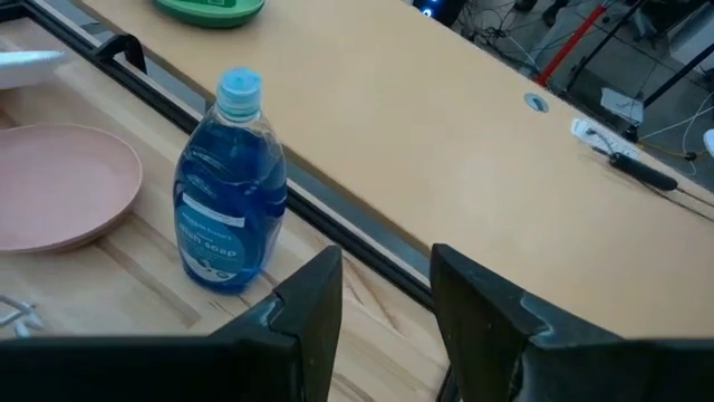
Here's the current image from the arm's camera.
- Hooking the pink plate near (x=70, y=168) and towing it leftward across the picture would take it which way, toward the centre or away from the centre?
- Away from the centre
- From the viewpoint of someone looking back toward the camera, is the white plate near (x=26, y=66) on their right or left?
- Right
